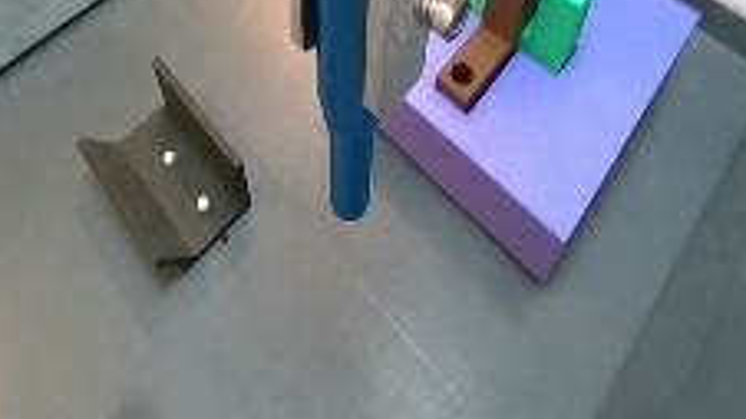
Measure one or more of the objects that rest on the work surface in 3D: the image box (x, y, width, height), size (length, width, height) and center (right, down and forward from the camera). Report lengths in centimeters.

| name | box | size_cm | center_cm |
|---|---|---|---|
| black angled bracket | [79, 59, 172, 208] | [12.0, 8.5, 4.5] | [-17.2, -3.3, 41.4] |

